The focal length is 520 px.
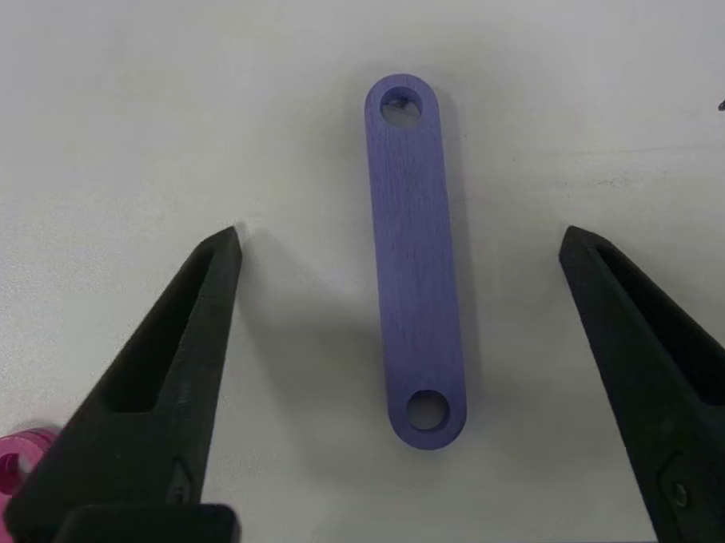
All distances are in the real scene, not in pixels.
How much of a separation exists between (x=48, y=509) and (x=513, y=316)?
0.101 metres

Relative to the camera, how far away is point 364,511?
124 millimetres

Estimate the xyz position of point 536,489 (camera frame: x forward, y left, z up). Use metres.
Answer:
(0.124, -0.042, -0.053)

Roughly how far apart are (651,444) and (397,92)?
0.091 metres

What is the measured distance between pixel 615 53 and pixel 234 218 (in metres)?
0.107

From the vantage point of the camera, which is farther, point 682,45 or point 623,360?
point 682,45

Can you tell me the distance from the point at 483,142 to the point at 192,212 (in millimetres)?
76

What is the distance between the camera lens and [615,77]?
0.132 m

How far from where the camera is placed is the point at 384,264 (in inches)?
4.73

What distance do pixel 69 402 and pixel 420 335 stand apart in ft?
0.290

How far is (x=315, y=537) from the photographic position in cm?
12.5

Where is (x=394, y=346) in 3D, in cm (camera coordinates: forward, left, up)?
(11.8, -0.7, -1.7)

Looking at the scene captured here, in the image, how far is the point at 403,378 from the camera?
4.63 inches

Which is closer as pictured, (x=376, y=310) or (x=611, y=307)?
(x=611, y=307)

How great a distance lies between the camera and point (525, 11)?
134mm

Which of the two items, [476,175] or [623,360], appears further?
[476,175]

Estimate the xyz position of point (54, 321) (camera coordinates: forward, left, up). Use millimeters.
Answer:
(130, 78, -13)

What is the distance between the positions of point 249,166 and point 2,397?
0.084 meters

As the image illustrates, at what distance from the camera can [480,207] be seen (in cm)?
12.9

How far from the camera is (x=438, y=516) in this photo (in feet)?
0.406

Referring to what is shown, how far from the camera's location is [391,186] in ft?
0.398
